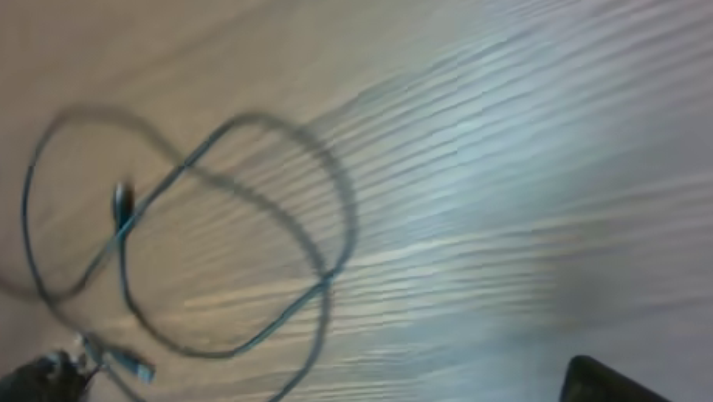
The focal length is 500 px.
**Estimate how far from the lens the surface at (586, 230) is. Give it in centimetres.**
That's 32.8 centimetres.

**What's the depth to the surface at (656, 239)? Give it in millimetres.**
Its depth is about 317 millimetres.

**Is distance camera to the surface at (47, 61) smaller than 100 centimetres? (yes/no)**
Yes.

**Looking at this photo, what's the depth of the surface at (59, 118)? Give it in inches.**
Around 18.2 inches.

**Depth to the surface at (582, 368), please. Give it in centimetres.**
Roughly 9.3 centimetres from the viewpoint.

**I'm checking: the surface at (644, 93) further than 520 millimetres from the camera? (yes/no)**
No.

